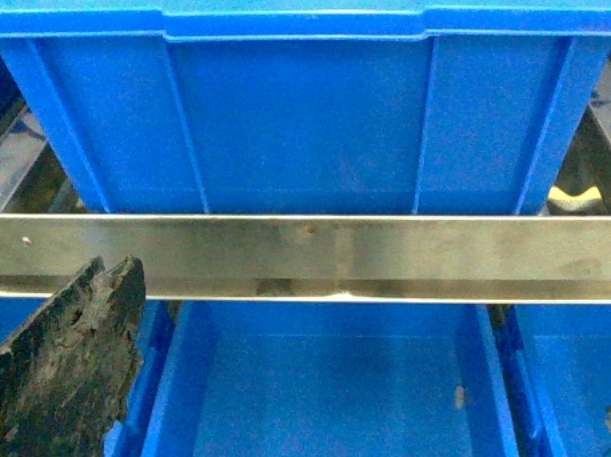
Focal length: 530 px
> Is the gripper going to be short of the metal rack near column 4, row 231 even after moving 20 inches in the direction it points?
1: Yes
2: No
2
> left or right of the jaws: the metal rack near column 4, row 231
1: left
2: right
1
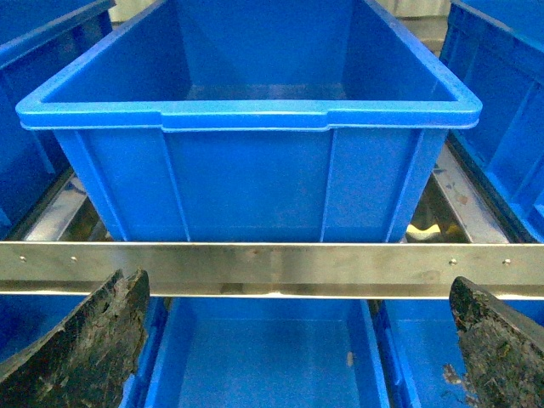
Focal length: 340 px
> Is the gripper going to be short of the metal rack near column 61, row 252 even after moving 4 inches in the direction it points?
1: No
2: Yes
2
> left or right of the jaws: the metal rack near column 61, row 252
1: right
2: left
2
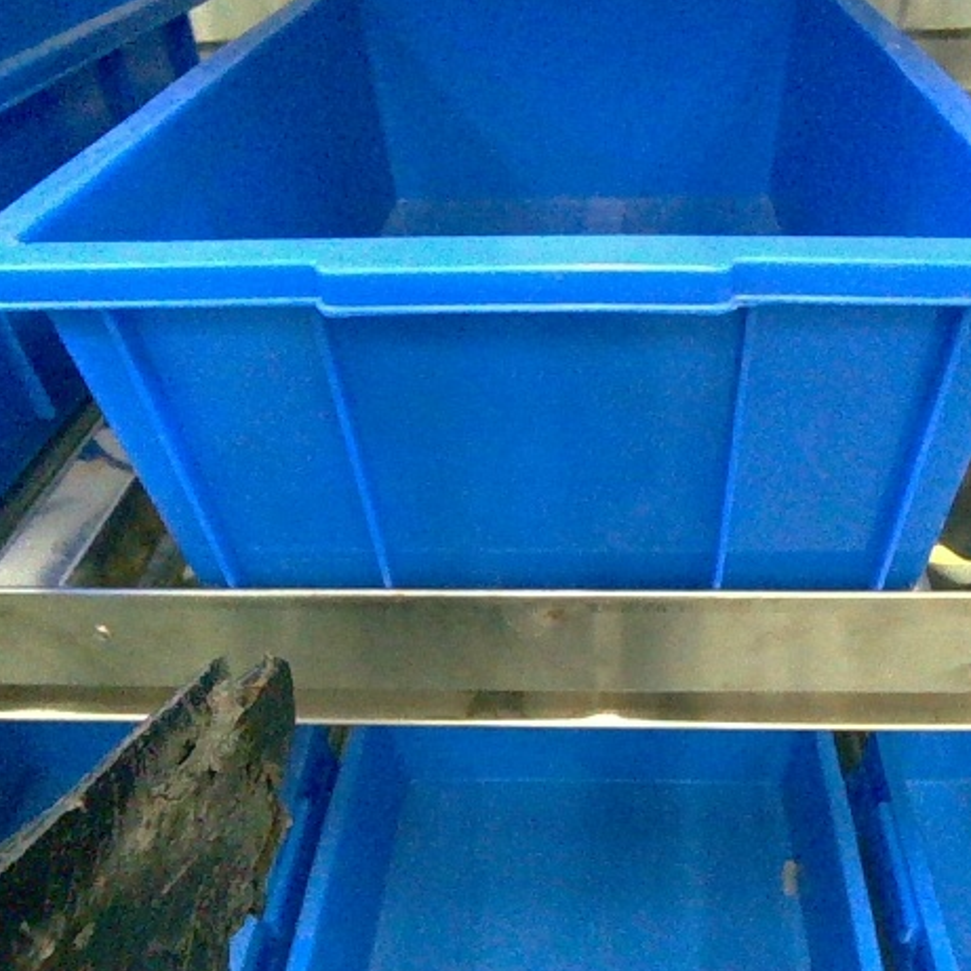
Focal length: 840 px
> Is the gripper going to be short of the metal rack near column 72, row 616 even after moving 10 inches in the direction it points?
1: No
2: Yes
1
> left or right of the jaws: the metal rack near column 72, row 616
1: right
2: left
2
